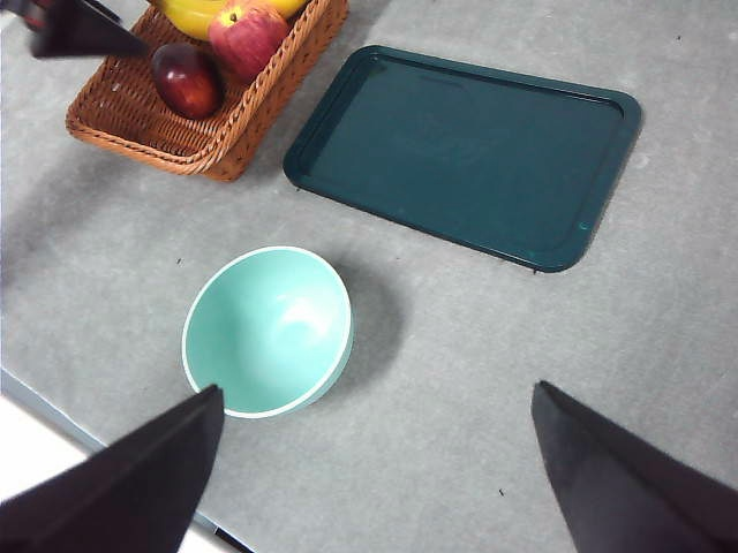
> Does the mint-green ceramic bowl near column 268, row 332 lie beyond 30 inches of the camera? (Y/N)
N
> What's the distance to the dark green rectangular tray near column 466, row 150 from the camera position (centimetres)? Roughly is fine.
About 43 centimetres
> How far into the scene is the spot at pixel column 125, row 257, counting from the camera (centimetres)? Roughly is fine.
About 48 centimetres
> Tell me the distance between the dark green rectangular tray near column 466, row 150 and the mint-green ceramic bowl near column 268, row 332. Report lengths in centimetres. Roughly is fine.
About 22 centimetres
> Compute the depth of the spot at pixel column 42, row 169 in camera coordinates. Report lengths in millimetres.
About 560 millimetres
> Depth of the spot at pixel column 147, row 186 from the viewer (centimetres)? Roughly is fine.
About 51 centimetres
